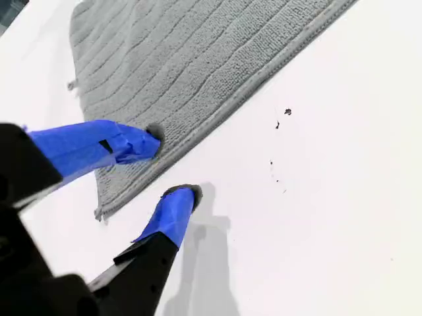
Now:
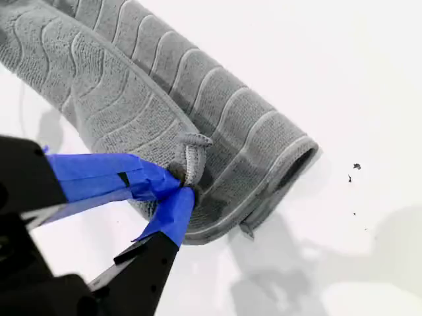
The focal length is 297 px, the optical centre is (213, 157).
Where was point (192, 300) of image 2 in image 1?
[82, 247]
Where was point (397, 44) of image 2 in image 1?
out of view
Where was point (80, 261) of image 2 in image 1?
hidden
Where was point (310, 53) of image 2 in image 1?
out of view
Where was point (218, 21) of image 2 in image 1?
out of view
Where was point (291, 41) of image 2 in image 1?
out of view
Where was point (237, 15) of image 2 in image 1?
out of view
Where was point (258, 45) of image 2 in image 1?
out of view
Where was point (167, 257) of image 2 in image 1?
on the gripper
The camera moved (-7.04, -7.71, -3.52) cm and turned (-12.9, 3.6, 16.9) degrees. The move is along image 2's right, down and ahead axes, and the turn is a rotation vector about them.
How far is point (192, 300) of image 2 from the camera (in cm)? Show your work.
Match in image 1: (82, 247)
Lens distortion: small
Without the rotation = (82, 247) rotated by (12.9, -3.6, -16.9) degrees = (89, 215)
Shift in x = 89 - 192 = -103 px
Pixels from centre = 89 - 213 = -124 px
Depth = (focal length × move right - pixels from centre × move ahead) / shift = (297 × (-7.04) - (-124) × (-3.52)) / (-103) = (-2090.88 - 436.48) / (-103) = -2527.36 / (-103) = 24.5 cm
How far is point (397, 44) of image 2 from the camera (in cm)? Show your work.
Match in image 1: out of view, so can't triangulate
Depth by eye ≈ 15.8 cm
